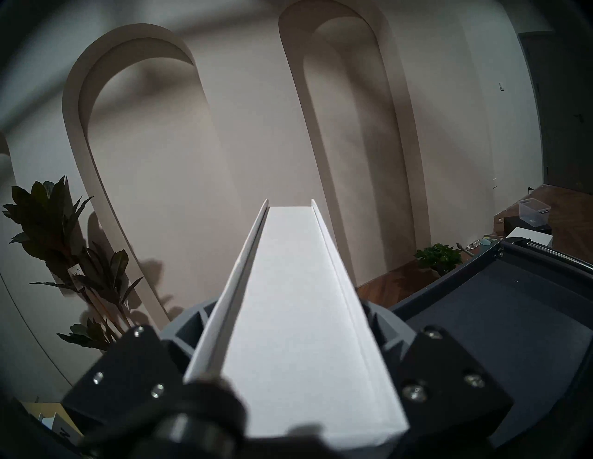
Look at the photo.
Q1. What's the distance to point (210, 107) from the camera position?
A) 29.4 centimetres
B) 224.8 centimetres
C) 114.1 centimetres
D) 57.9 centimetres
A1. C) 114.1 centimetres

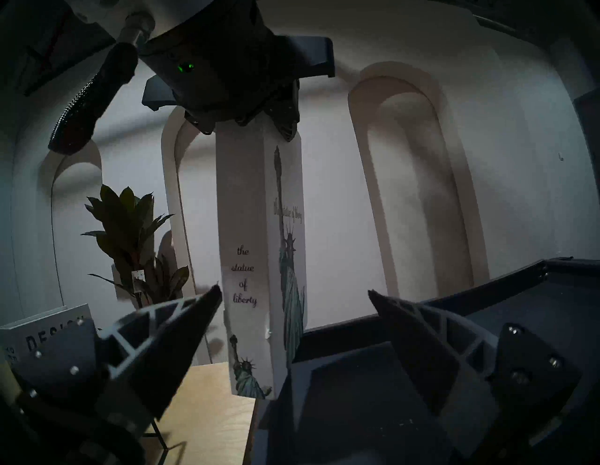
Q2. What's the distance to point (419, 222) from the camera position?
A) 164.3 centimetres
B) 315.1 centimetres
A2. A) 164.3 centimetres

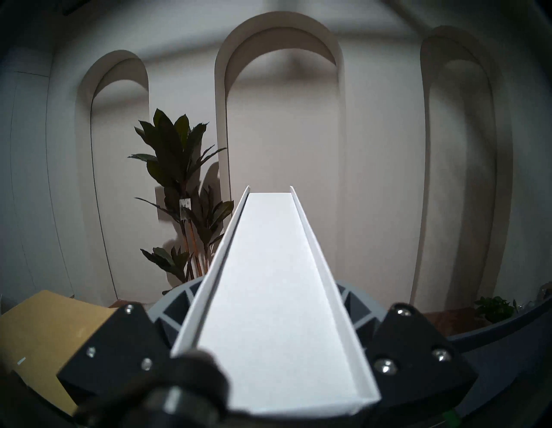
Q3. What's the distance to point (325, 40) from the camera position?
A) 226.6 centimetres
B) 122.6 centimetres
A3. B) 122.6 centimetres

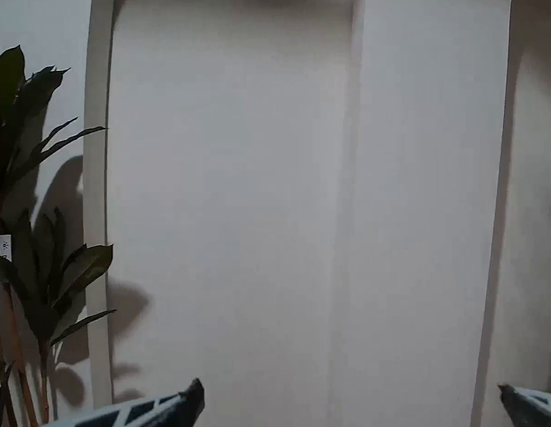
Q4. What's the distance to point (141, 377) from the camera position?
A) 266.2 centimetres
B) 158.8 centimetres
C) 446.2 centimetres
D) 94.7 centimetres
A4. B) 158.8 centimetres

